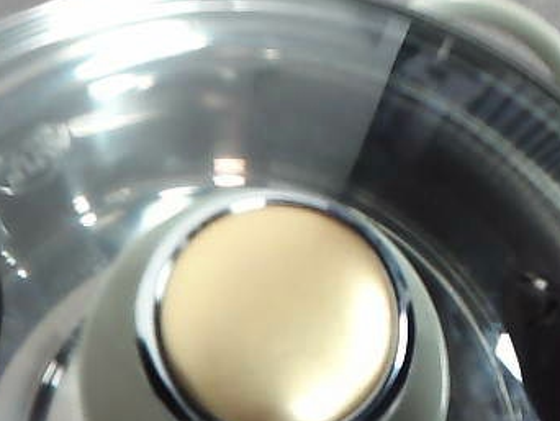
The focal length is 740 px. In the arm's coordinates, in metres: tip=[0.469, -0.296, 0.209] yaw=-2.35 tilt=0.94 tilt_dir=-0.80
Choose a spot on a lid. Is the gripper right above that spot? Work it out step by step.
Lid: at (210, 289)
Where the gripper would land: (252, 290)
Gap right in the picture ≈ -0.007 m
Gap up in the picture ≈ -0.001 m
Picture right, in the arm's axes = (cos(yaw), sin(yaw)) = (cos(-2.35), sin(-2.35)) = (-0.703, -0.711)
Picture up, in the arm's axes = (-sin(yaw), cos(yaw)) = (0.711, -0.703)
Move = gap right * picture right + gap up * picture up = -0.007 * (-0.703, -0.711) + (-0.001) * (0.711, -0.703) = (0.004, 0.006) m
New position = tip + move = (0.469, -0.296) + (0.004, 0.006) = (0.473, -0.290) m
Distance to move = sqrt(0.004^2 + 0.006^2) = 0.007 m
Lined up (within 0.02 m)? 0.007 < 0.02, so yes
